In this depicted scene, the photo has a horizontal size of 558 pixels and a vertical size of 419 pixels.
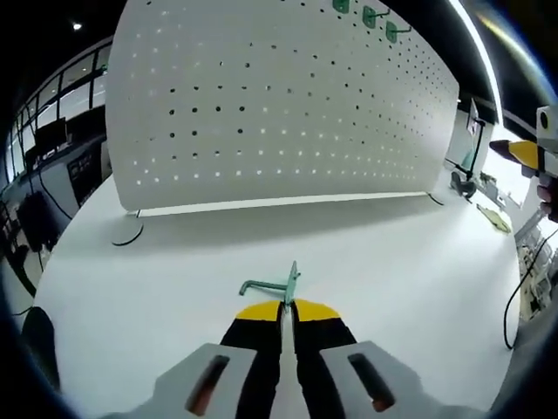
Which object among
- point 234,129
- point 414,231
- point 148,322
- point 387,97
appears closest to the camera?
point 148,322

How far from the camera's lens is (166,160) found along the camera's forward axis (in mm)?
173

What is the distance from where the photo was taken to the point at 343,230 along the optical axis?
0.229m

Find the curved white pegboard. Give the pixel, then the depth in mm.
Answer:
(279, 105), 184 mm

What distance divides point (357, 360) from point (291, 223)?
0.184 meters

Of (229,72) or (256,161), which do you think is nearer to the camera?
(229,72)

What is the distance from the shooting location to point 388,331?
0.114m

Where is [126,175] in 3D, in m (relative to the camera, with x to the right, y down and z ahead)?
(-0.190, -0.046, 0.160)

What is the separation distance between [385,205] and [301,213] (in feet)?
0.589

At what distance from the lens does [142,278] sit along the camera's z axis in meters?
0.126

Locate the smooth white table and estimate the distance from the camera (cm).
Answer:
(418, 278), 16.4 cm

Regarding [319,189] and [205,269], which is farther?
[319,189]

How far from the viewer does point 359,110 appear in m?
0.216

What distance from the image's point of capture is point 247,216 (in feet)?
0.748

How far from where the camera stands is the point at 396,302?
5.47 inches

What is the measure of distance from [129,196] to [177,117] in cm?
11.9

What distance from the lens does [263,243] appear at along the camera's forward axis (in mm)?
191

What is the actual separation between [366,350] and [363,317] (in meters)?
0.091

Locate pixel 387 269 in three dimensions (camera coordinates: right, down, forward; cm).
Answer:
(11.6, 6.2, 17.6)
